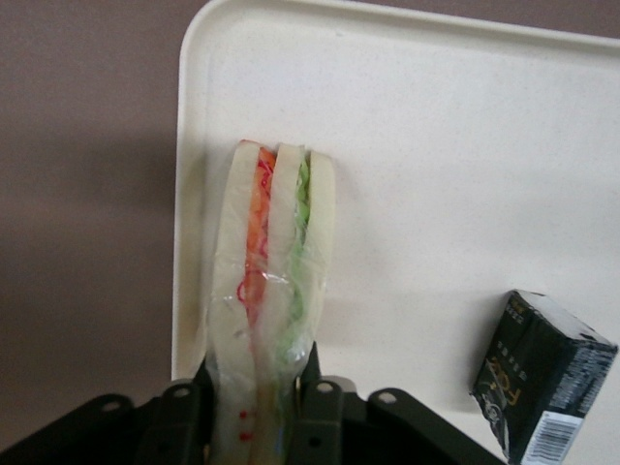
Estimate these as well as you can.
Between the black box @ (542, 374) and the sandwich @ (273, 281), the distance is 13.6 cm.
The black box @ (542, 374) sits 17.4 cm from the camera.
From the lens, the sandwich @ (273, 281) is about 13.5 cm away.
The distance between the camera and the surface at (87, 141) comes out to 19.8 cm.
